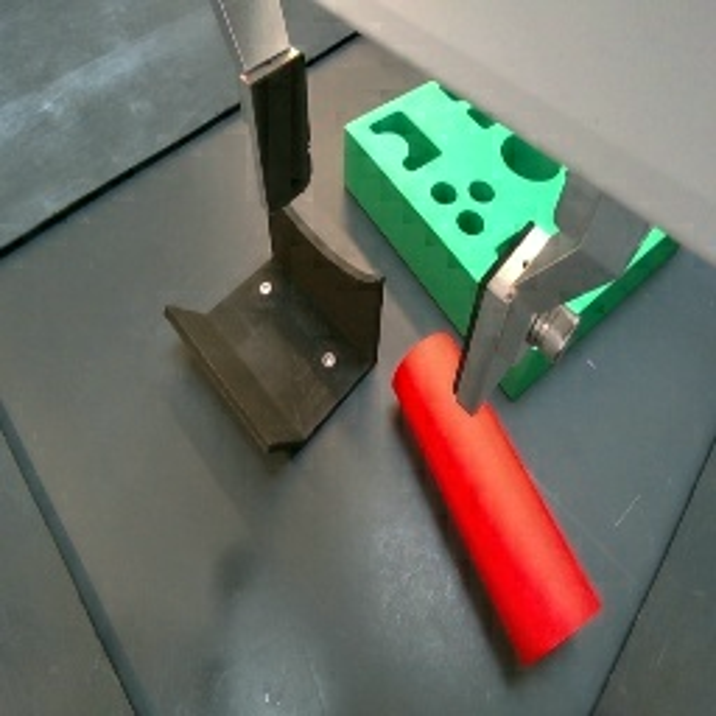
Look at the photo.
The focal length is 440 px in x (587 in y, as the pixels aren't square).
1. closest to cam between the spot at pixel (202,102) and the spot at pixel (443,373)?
spot at pixel (443,373)
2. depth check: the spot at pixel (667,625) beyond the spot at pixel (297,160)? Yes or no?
yes
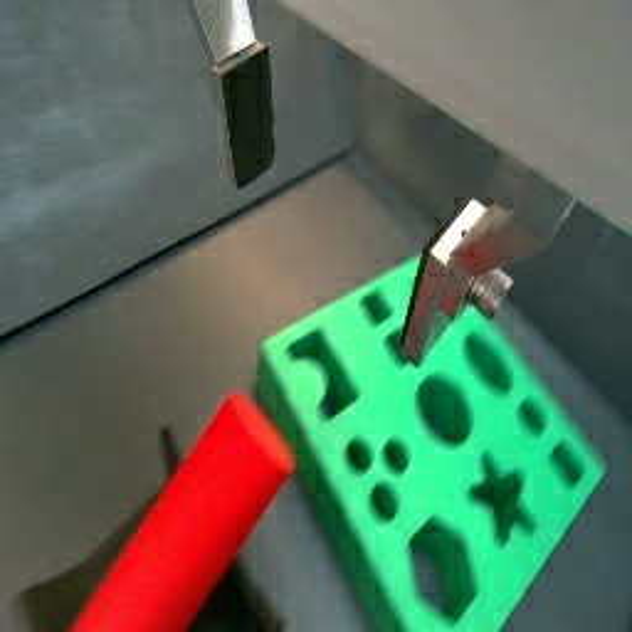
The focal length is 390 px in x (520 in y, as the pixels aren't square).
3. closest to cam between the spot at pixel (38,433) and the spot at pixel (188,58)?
spot at pixel (38,433)
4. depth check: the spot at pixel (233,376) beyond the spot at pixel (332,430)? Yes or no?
yes
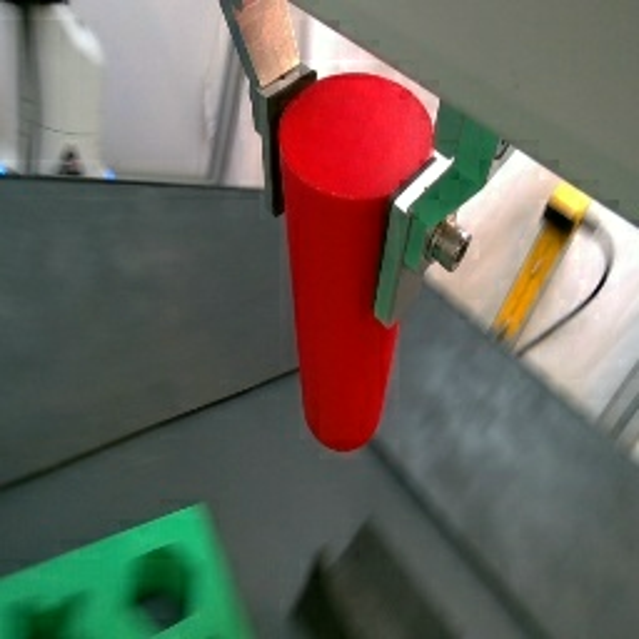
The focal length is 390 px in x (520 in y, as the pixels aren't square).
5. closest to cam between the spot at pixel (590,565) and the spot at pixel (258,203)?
spot at pixel (590,565)
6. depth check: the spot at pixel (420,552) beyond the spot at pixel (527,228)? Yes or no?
no
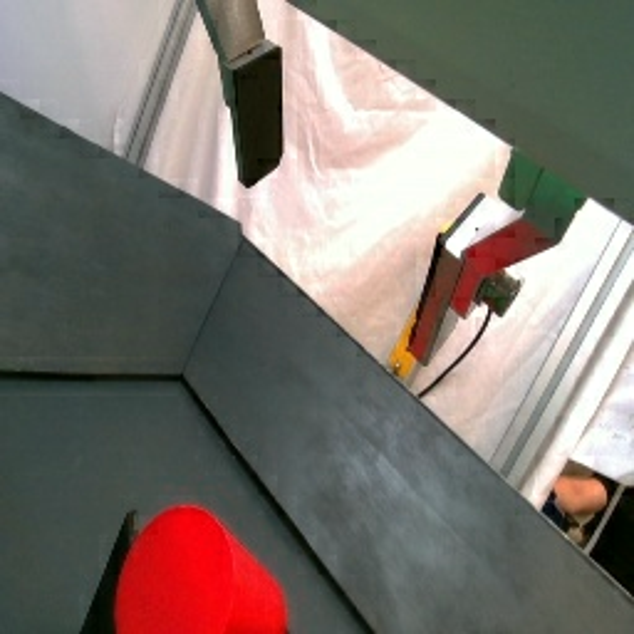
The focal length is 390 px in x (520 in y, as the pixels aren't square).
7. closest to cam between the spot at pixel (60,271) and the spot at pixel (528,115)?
spot at pixel (528,115)
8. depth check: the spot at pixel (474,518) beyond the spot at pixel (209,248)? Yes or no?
no
